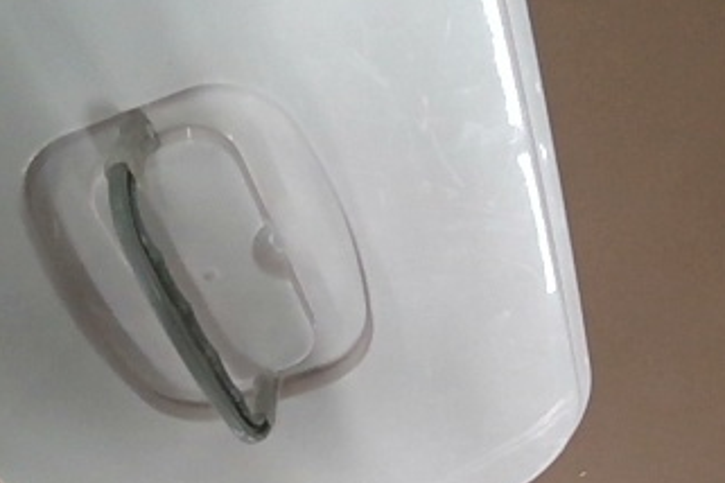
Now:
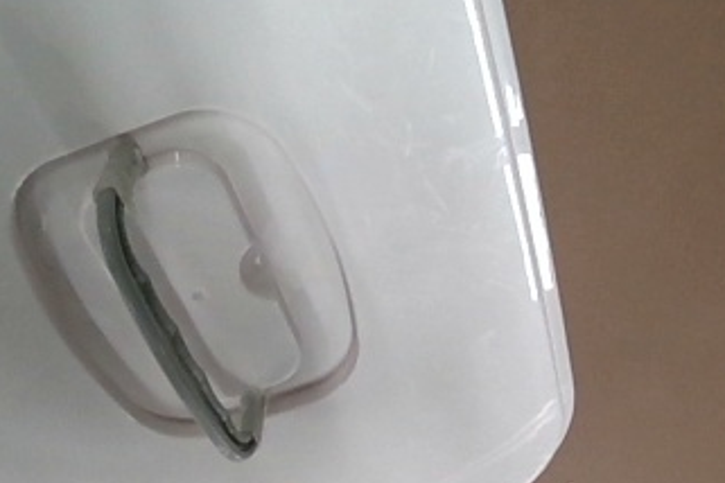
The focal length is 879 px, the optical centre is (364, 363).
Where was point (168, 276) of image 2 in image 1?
[180, 255]
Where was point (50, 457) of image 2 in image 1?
[62, 441]
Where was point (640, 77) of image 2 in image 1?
[655, 57]
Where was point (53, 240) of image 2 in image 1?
[64, 218]
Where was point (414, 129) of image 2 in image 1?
[430, 103]
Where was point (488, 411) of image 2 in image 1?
[504, 394]
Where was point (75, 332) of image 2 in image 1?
[87, 313]
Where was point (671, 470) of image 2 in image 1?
[686, 458]
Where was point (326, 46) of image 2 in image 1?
[341, 17]
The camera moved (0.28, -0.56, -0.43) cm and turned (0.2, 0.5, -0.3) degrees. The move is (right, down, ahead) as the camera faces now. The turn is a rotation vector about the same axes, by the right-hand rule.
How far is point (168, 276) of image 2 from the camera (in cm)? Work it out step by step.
Match in image 1: (180, 255)
Lens distortion: small
With the camera's turn undone = (180, 255) rotated by (-0.2, -0.5, 0.3) degrees = (173, 257)
Disparity in y = 257 - 276 = -19 px
Pixels from centre = 257 - 363 = -106 px
Depth = (focal length * move down - pixels from centre * move ahead) / disparity = (879 * (-0.56) - (-106) * (-0.43)) / (-19) = (-492.24 - 45.58) / (-19) = -537.82 / (-19) = 28.3 cm
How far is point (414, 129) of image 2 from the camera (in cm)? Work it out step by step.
Match in image 1: (430, 103)
Lens distortion: small
With the camera's turn undone = (430, 103) rotated by (-0.2, -0.5, 0.3) degrees = (424, 107)
Disparity in y = 107 - 129 = -22 px
Pixels from centre = 107 - 363 = -256 px
Depth = (focal length * move down - pixels from centre * move ahead) / disparity = (879 * (-0.56) - (-256) * (-0.43)) / (-22) = (-492.24 - 110.08) / (-22) = -602.32 / (-22) = 27.4 cm
